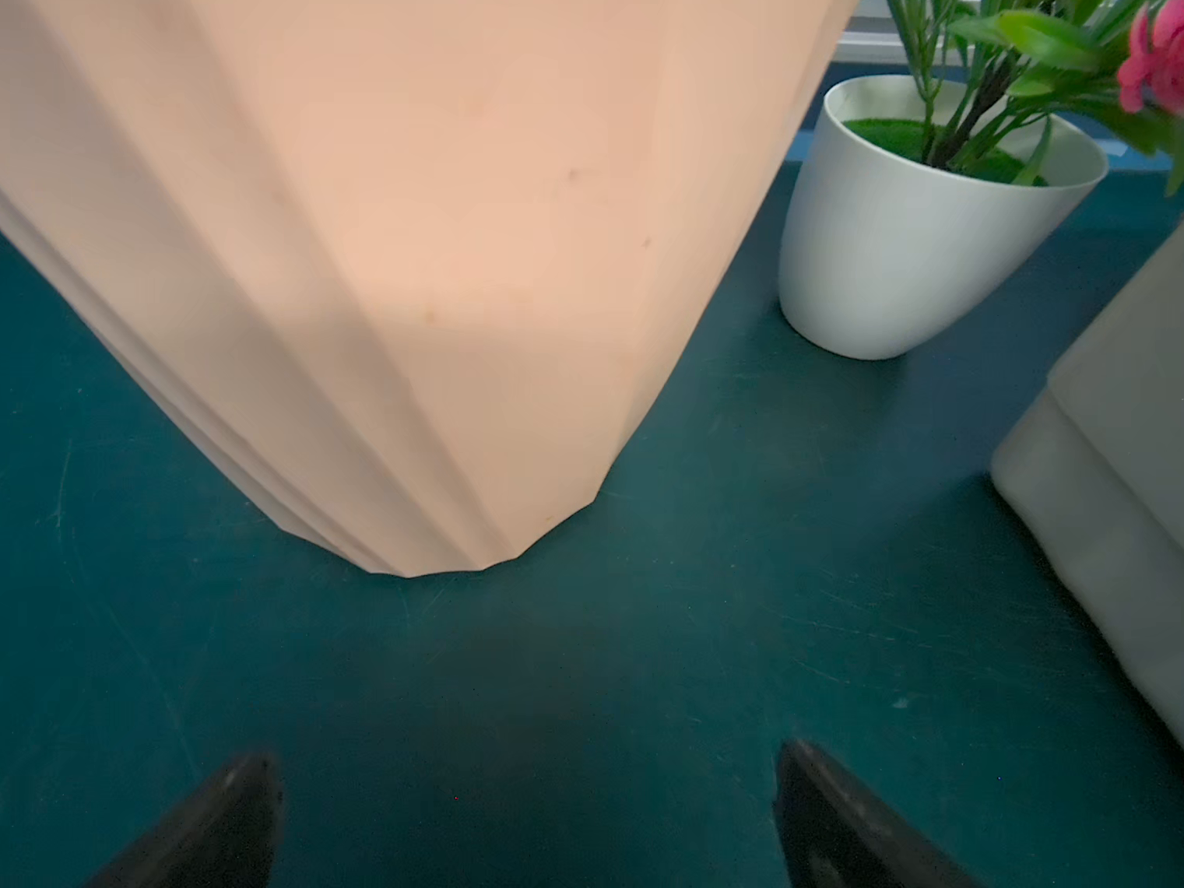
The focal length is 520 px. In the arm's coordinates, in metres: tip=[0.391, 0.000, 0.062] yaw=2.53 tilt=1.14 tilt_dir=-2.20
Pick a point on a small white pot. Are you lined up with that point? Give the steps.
Small white pot: pixel (917, 229)
Where the gripper would land if lowered vertically: (515, 799)
Offset right in the image ~ 0.140 m
Offset up in the image ~ 0.154 m
Image right, in the arm's axes = (cos(yaw), sin(yaw)) = (cos(2.53), sin(2.53)) = (-0.819, 0.574)
Image up, in the arm's axes = (-sin(yaw), cos(yaw)) = (-0.574, -0.819)
Move = offset right * image right + offset up * image up = 0.140 * (-0.819, 0.574) + 0.154 * (-0.574, -0.819) = (-0.203, -0.046) m
New position = tip + move = (0.391, 0.000) + (-0.203, -0.046) = (0.188, -0.046) m
Distance to move = sqrt((-0.203)**2 + (-0.046)**2) = 0.208 m
Lined up (within 0.02 m)? 0.208 >= 0.02, so no
